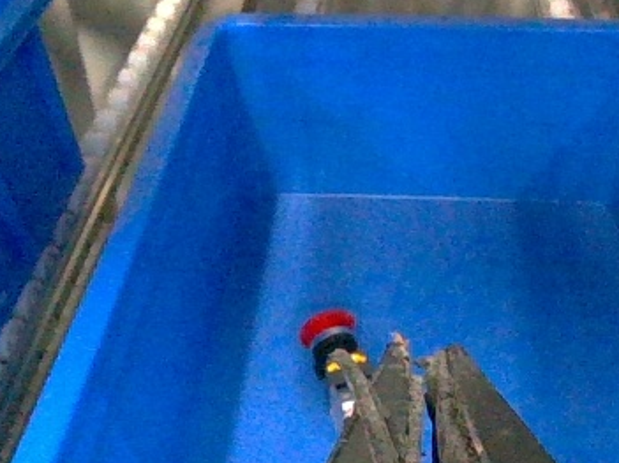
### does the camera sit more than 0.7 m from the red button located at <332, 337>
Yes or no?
No

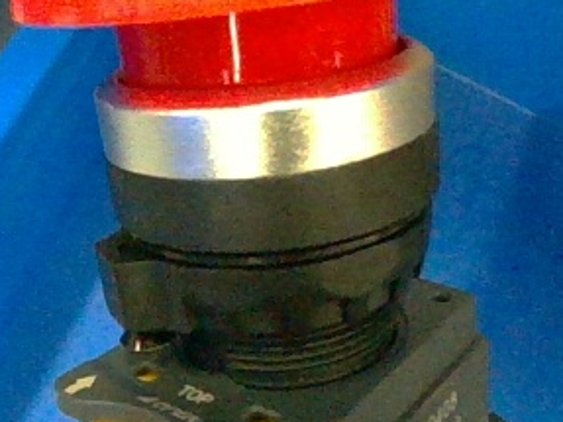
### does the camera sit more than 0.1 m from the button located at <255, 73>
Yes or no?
No

